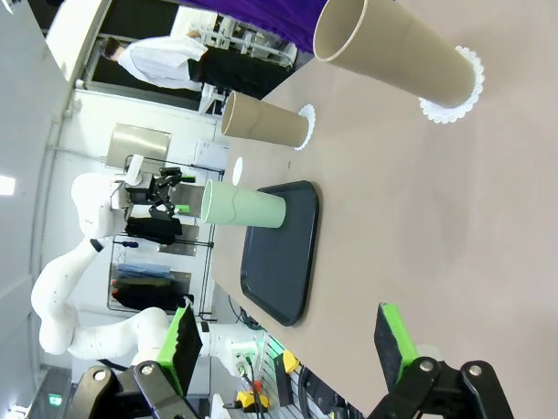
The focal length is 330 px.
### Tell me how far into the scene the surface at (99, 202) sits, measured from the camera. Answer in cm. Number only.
74.8

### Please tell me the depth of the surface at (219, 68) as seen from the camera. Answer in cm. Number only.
236.4

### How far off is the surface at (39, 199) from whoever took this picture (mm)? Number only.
3466

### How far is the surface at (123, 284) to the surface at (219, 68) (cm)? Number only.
299.2

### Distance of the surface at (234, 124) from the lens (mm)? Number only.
577

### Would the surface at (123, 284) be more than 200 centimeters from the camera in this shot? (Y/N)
Y

